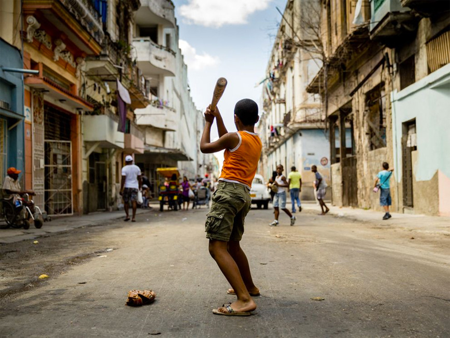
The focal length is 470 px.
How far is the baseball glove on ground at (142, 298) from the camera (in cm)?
371.3
